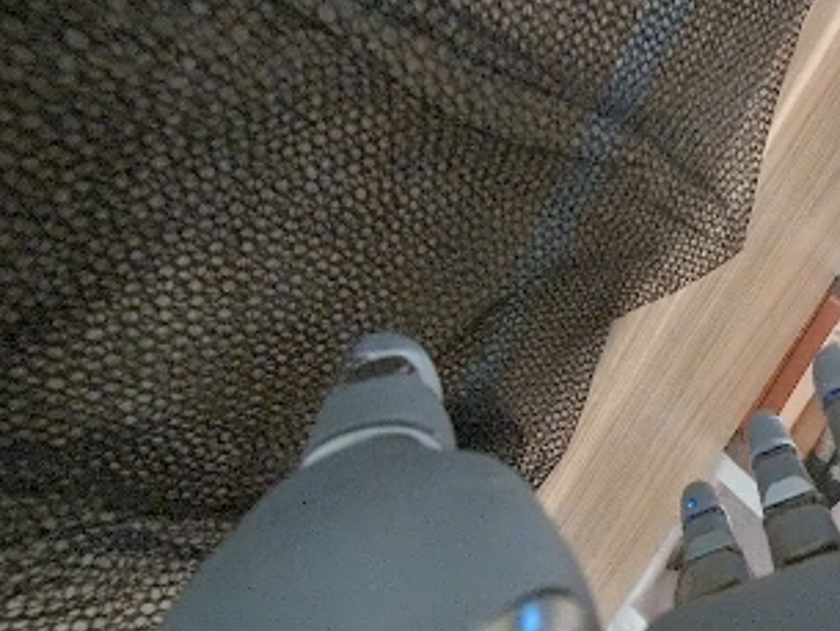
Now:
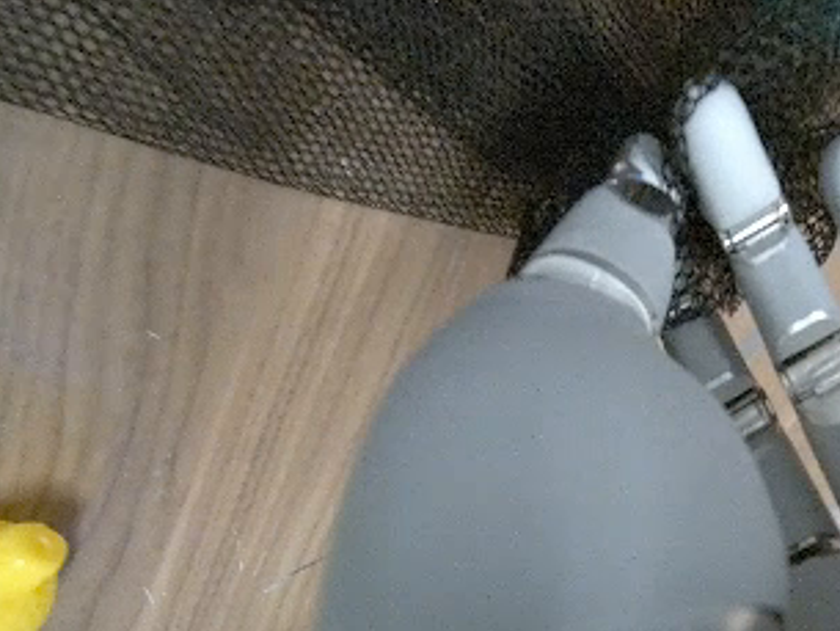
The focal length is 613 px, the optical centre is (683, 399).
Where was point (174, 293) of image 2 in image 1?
out of view
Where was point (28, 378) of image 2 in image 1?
out of view
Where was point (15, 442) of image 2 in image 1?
out of view
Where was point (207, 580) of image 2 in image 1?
out of view
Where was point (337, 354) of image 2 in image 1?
out of view
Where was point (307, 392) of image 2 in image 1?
out of view
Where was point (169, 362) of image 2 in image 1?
out of view
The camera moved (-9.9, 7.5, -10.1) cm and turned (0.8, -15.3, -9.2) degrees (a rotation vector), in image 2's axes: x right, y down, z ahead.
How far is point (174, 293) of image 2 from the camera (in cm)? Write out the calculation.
In image 1: out of view, so can't triangulate
Estimated depth ≈ 22.4 cm
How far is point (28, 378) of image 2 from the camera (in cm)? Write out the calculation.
In image 1: out of view, so can't triangulate
Estimated depth ≈ 22.0 cm
